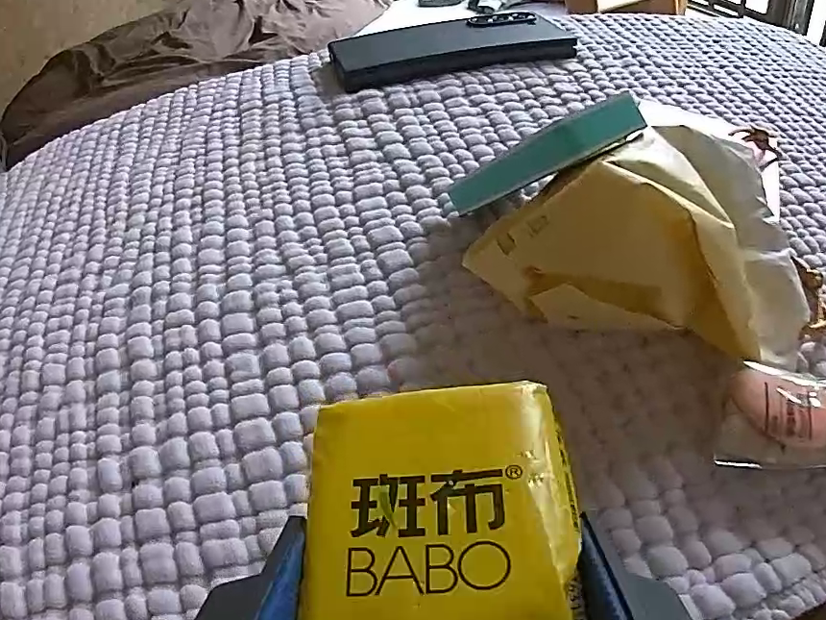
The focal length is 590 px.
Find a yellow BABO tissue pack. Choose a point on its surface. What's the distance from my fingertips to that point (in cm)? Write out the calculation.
Where the fingertips would meet: at (435, 543), depth ≈ 13.1 cm
Yellow BABO tissue pack: at (435, 545), depth ≈ 9.2 cm
Ahead = object depth - fingertip depth = 9.2 - 13.1 = -3.9 cm
Right of the fingertips ≈ 0.0 cm
Down from the fingertips ≈ -1.0 cm
Straight-line distance = √(ahead² + right² + down²) = √((-3.9)² + 0.0² + (-1.0)²) = 4.0 cm
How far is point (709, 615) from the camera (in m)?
0.137
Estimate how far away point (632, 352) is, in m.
0.191
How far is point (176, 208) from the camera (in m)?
0.264
